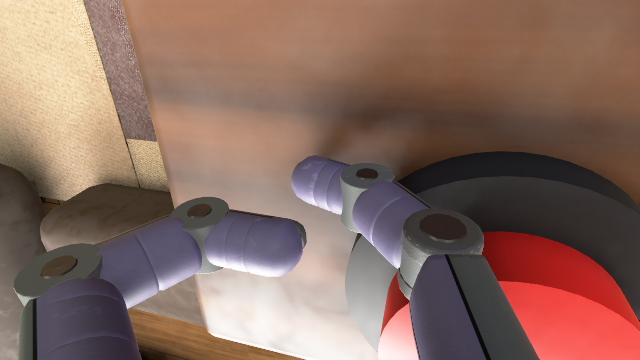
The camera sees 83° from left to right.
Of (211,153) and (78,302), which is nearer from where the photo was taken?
(78,302)

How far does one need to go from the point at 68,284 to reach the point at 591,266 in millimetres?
133

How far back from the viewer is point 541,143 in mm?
117

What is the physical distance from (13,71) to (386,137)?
149.0 centimetres

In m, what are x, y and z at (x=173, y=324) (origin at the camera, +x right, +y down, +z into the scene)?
(-0.670, 0.661, 1.673)

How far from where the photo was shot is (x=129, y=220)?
1.061m

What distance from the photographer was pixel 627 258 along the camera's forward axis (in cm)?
10.6

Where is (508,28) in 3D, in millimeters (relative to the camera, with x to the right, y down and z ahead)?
(54, -44, 105)

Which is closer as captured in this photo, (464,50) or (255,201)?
(464,50)

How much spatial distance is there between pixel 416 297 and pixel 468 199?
4.7 cm

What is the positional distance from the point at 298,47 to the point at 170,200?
44.57 inches

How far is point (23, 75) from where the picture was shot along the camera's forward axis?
3.843 feet

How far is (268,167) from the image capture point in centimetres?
15.1

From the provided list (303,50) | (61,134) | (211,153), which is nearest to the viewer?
(303,50)

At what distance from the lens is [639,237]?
0.104 meters

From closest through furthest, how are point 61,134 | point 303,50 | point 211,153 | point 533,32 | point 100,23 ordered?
point 533,32 → point 303,50 → point 211,153 → point 100,23 → point 61,134

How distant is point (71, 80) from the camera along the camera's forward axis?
112.7 centimetres

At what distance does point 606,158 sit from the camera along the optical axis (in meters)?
0.114

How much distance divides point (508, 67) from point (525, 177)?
33 mm

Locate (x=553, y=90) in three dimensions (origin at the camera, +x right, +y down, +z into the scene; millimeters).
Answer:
(70, -27, 109)

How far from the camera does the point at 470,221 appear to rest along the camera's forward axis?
0.092 meters

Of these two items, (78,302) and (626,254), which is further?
(626,254)
